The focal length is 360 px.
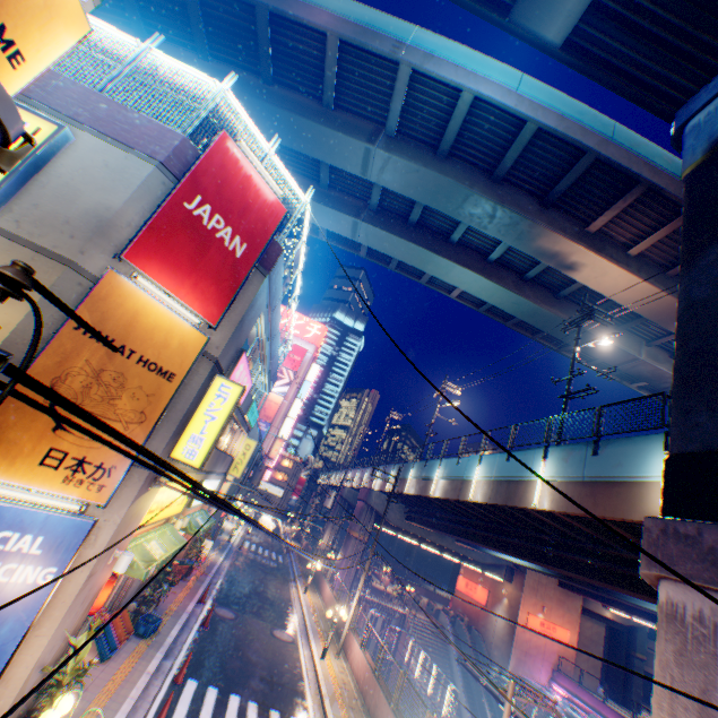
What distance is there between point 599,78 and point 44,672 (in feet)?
85.4

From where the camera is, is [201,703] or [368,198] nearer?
[201,703]

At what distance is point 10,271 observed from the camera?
1.48m

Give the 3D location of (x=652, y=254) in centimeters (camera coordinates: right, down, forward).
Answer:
(1612, -572, 1986)

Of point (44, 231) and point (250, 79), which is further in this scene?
point (250, 79)

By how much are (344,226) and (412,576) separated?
69.3 m

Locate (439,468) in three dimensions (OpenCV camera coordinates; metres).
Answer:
(5.30, 7.23, 23.91)

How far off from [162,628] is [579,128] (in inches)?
1088

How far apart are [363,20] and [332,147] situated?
530 cm

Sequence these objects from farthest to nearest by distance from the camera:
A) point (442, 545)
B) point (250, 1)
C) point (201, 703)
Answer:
point (442, 545), point (250, 1), point (201, 703)

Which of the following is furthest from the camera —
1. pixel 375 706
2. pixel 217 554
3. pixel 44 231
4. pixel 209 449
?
pixel 217 554

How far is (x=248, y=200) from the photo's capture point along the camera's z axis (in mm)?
9915

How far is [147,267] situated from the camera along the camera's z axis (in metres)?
8.04

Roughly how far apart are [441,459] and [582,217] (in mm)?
16389

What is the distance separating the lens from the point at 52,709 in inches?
226

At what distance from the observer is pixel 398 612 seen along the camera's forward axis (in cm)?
3684

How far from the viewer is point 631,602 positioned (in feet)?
58.8

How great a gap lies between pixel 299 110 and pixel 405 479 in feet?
85.1

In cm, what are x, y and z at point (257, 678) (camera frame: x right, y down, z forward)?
(-389, 1222, 1384)

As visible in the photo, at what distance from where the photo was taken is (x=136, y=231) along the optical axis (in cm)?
800

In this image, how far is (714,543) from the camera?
7548mm

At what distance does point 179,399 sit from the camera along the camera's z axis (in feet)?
29.8

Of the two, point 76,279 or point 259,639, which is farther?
point 259,639
